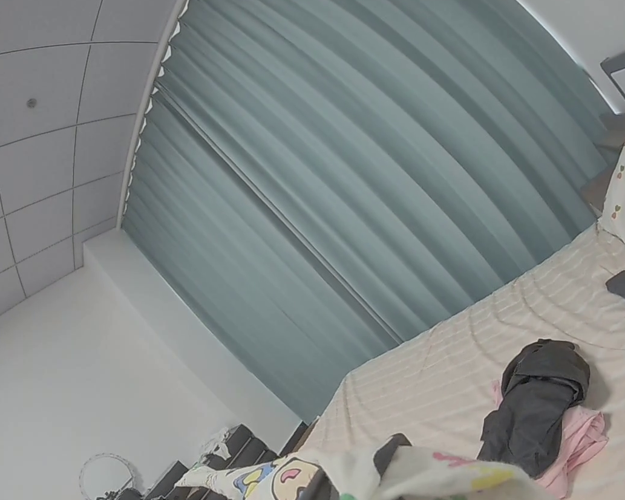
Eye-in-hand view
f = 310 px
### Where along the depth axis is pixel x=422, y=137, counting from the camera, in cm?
Its depth is about 143.3 cm.

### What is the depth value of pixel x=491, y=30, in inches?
Approximately 44.4 in.

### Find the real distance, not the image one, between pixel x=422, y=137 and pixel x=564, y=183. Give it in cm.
About 71.1 cm apart.

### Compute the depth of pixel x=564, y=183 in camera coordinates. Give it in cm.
The camera is 118.9 cm from pixel x=564, y=183.

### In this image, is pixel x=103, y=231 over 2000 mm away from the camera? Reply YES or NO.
YES

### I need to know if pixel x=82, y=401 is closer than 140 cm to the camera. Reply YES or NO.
NO

